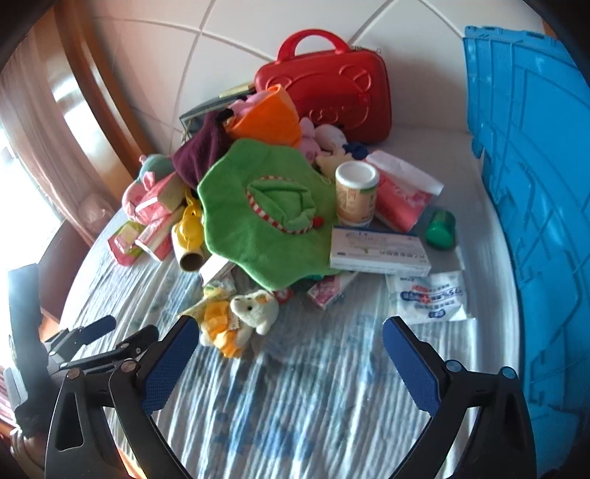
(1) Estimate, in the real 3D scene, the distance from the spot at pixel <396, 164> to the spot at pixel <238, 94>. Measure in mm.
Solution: 430mm.
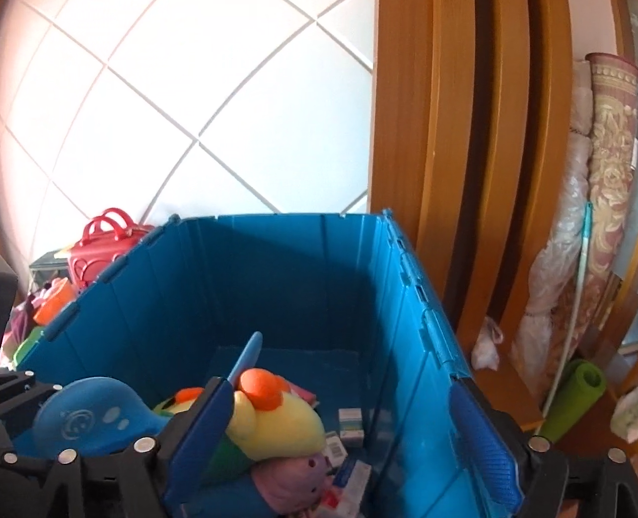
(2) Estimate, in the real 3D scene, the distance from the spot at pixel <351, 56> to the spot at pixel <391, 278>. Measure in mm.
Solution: 555mm.
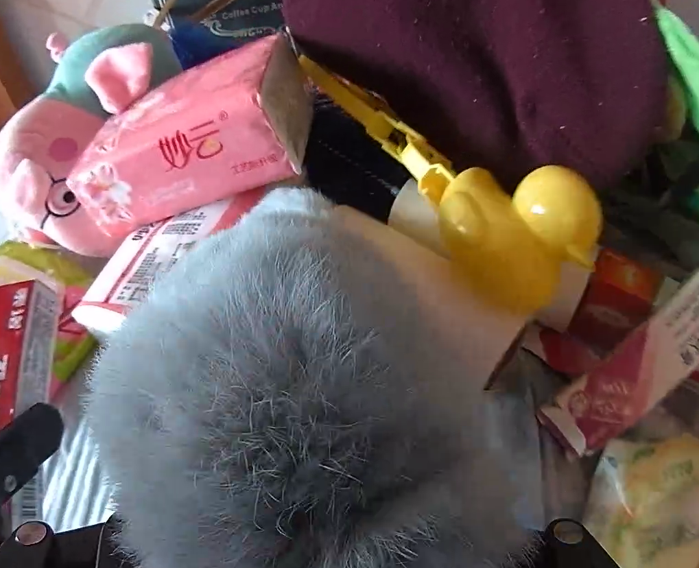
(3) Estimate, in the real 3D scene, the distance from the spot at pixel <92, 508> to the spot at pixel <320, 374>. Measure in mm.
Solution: 136mm.
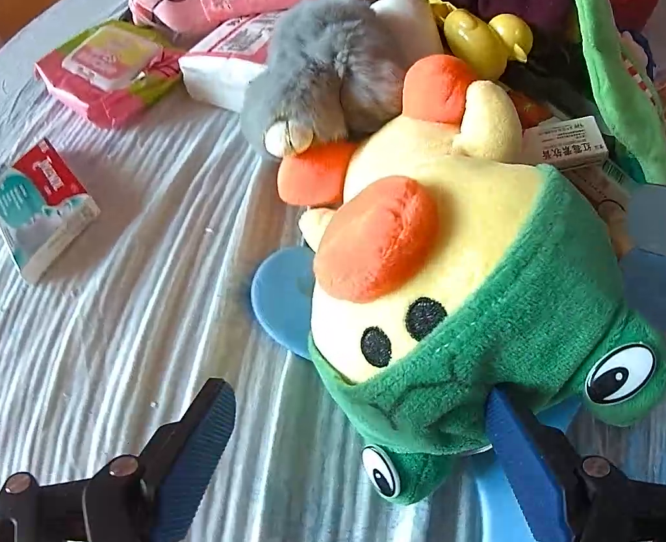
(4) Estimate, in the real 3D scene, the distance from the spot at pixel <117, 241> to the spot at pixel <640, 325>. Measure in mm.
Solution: 259mm.
